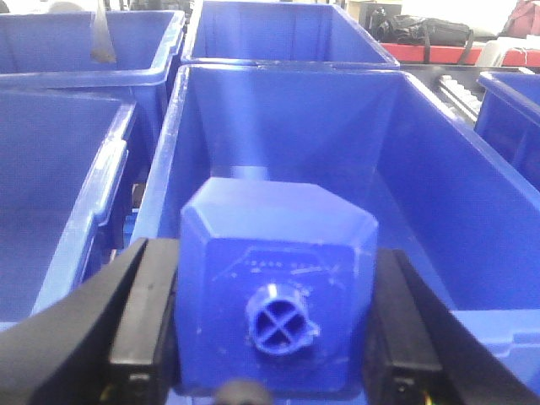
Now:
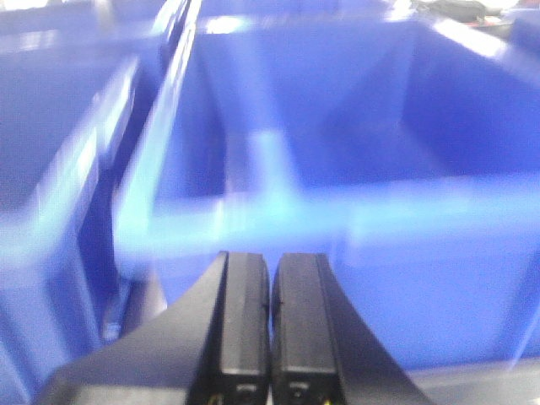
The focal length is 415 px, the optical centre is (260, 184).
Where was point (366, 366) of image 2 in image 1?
on the gripper
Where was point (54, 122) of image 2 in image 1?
[48, 153]
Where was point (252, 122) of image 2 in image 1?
[238, 157]
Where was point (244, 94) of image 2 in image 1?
[232, 130]
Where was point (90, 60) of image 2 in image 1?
[89, 99]
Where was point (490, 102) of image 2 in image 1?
[455, 176]
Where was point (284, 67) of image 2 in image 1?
[273, 110]
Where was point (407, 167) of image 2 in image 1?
[379, 217]
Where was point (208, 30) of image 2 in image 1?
[203, 70]
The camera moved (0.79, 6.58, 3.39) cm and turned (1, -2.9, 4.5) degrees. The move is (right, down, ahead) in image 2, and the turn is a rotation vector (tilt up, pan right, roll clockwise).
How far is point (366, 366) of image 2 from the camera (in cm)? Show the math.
In image 1: it moves with the camera, so can't triangulate
Estimated depth: about 7.2 cm
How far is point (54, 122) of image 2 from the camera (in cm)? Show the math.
In image 1: (48, 153)
Lens distortion: small
Corrected for the turn = (48, 153) rotated by (-1, 2.9, -4.5) degrees = (73, 176)
Disparity in y = 176 - 122 = 54 px
Pixels from centre = 176 - 184 = -8 px
Depth = (focal length * move down - pixels from centre * move ahead) / disparity = (415 * 6.58 - (-8) * 3.39) / 54 = (2730.7 - (-27.12)) / 54 = 2757.82 / 54 = 51.1 cm
